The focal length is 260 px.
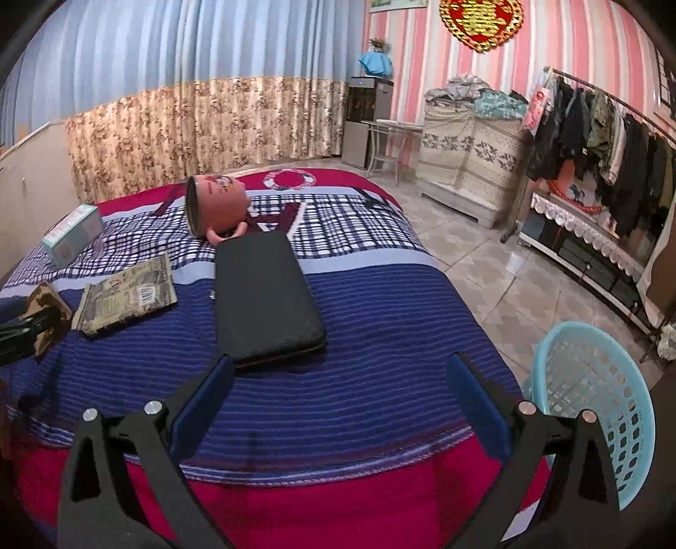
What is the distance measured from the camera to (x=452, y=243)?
1.413 m

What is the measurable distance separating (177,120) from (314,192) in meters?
2.148

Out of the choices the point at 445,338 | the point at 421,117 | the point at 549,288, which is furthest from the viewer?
the point at 421,117

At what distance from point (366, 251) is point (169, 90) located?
2.337 m

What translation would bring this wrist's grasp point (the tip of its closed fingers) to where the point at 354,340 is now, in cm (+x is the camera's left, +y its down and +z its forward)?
(-1.0, 1.1, 6.3)

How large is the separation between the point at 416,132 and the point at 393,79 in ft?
2.546

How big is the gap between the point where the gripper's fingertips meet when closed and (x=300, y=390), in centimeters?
5.3

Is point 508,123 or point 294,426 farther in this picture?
point 508,123

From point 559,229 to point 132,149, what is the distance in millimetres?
3276

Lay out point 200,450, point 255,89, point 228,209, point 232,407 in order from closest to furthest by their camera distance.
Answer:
1. point 200,450
2. point 232,407
3. point 228,209
4. point 255,89

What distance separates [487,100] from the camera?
4.076 ft

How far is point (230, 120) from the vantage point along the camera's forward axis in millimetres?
1923

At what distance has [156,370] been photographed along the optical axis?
0.149 meters

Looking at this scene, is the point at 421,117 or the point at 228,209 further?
the point at 421,117

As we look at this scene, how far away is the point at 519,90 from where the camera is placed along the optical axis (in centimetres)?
128.1

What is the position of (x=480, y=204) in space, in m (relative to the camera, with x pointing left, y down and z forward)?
(-1.006, -0.518, 1.614)

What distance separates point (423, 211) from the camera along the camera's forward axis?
1.752 m

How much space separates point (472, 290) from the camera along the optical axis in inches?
42.30

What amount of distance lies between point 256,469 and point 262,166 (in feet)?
8.781

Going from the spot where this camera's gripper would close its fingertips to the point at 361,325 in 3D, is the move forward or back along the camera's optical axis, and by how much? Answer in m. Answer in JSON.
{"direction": "forward", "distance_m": 0.073}

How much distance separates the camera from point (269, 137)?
2.274 meters

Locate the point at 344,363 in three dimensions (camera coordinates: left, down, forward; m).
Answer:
(-0.003, 0.061, 0.176)

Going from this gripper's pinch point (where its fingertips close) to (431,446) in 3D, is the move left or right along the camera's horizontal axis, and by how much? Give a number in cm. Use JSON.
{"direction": "right", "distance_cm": 5.4}

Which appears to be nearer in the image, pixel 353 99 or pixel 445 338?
pixel 445 338

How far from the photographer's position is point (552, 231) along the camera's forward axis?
131.4 centimetres

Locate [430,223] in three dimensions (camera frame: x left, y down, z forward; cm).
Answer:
(-58.8, -34.4, 159.3)

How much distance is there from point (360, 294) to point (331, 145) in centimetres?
288.5
